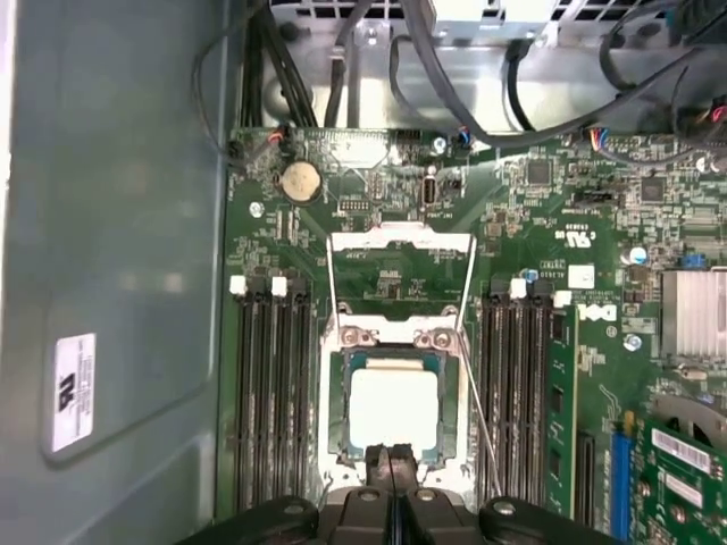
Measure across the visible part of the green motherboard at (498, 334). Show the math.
Real size: about 22.4 cm
Edges: (222, 321), (660, 342)
Apparent size = sqrt((660 - 222)^2 + (342 - 321)^2) = 439 px
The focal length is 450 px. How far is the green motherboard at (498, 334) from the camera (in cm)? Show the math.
Distance from the camera = focal length * real size / apparent size = 450 * 22.4 / 439 = 23.0 cm
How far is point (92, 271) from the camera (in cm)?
13.1
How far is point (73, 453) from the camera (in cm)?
12.5
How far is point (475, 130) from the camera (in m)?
0.206
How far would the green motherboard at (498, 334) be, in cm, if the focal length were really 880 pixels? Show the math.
Distance from the camera = focal length * real size / apparent size = 880 * 22.4 / 439 = 44.9 cm
